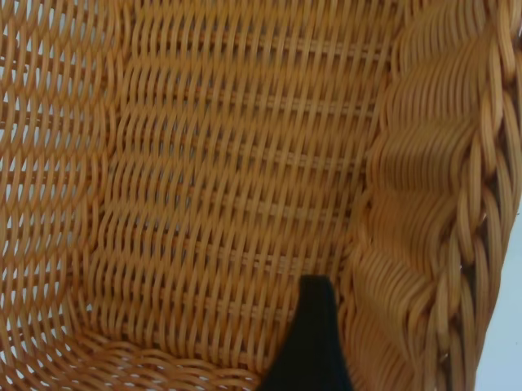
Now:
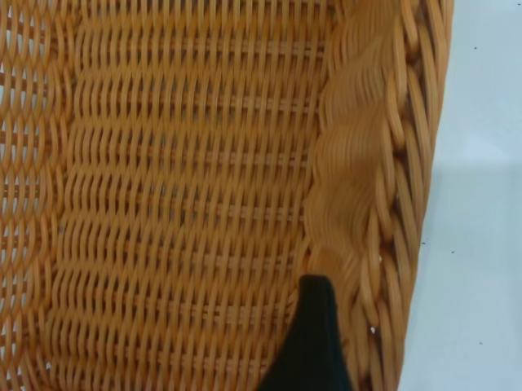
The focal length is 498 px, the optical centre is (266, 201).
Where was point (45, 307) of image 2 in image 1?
[90, 248]
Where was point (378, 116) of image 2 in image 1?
[484, 47]
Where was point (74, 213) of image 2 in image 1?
[126, 153]
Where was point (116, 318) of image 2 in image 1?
[164, 262]
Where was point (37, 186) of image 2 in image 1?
[91, 123]
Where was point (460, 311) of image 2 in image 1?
out of view
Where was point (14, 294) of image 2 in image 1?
[61, 231]
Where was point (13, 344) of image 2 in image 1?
[56, 282]
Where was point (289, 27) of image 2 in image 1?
out of view
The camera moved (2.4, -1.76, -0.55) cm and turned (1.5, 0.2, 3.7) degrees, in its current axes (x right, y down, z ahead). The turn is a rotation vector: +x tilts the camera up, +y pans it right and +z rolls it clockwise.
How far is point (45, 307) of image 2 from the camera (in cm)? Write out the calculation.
Same point in image 1: (90, 248)
Lens distortion: small
Corrected for the turn = (90, 248) rotated by (-1.5, -0.2, -3.7) degrees = (91, 273)
Parallax in x = 91 - 45 = 46 px
Pixels from centre = 91 - 266 = -175 px
Depth = (focal length * move right - pixels from centre * move ahead) / parallax = (498 * 2.4 - (-175) * (-0.55)) / 46 = (1195.2 - 96.25) / 46 = 1098.95 / 46 = 23.9 cm
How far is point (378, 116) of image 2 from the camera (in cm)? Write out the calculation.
Same point in image 1: (484, 47)
Lens distortion: small
Corrected for the turn = (484, 47) rotated by (-1.5, -0.2, -3.7) degrees = (470, 48)
Parallax in x = 470 - 378 = 92 px
Pixels from centre = 470 - 266 = 204 px
Depth = (focal length * move right - pixels from centre * move ahead) / parallax = (498 * 2.4 - 204 * (-0.55)) / 92 = (1195.2 - (-112.2)) / 92 = 1307.4 / 92 = 14.2 cm
